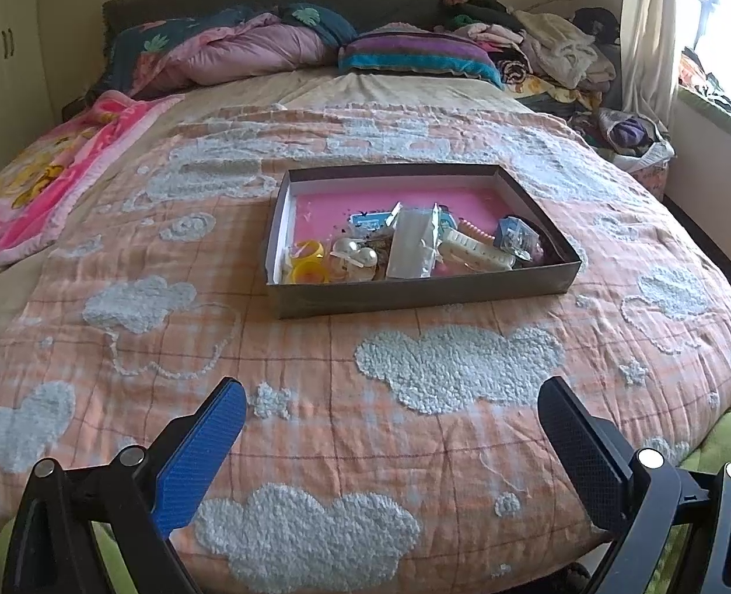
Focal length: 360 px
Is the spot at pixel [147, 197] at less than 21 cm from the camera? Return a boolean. False
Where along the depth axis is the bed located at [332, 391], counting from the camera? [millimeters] Estimated at 269 mm.
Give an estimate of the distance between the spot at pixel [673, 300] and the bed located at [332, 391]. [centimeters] Best guess: 42.6 cm.
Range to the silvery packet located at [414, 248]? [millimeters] I'd say 328 mm.
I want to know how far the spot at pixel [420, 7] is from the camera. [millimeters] Somewhere near 1554 mm.
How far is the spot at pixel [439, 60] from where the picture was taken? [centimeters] I'd estimate 108.7 cm.
